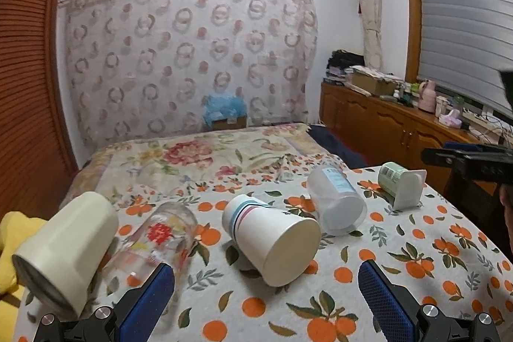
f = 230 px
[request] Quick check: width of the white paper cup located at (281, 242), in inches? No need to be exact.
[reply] Approximately 2 in
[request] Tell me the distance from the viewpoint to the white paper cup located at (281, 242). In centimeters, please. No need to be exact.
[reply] Approximately 18 cm
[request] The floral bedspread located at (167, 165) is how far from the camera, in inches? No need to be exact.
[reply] Approximately 39 in
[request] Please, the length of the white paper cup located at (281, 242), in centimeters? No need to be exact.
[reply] Approximately 9 cm
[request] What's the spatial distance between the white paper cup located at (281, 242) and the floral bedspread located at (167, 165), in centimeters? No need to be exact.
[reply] Approximately 97 cm
